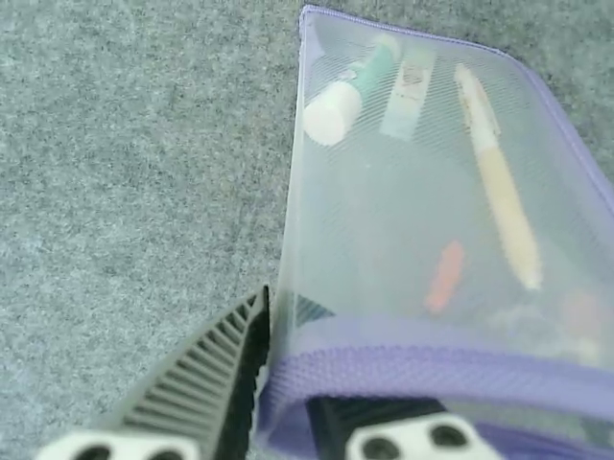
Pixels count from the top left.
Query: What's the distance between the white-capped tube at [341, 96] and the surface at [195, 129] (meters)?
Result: Somewhere around 0.08 meters.
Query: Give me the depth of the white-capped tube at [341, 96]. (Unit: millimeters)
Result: Around 211 millimeters.
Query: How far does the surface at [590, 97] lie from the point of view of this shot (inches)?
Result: The depth is 10 inches.
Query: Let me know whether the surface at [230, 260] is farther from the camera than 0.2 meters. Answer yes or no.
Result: yes
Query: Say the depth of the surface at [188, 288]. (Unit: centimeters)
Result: Close to 25 centimeters.
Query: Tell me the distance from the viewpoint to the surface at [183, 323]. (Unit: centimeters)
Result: 25 centimeters, roughly.
